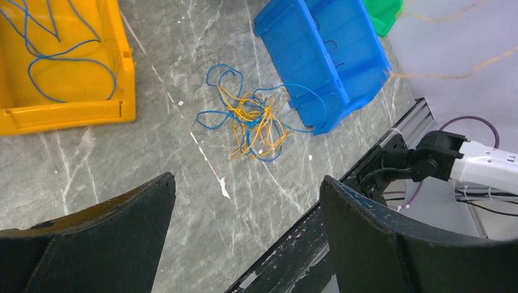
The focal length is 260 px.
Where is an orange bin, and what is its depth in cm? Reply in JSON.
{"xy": [85, 77], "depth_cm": 30.6}
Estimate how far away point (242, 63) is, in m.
0.43
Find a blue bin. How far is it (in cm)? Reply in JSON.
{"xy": [306, 51], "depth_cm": 39.4}
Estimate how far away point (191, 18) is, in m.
0.39
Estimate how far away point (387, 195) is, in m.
0.58
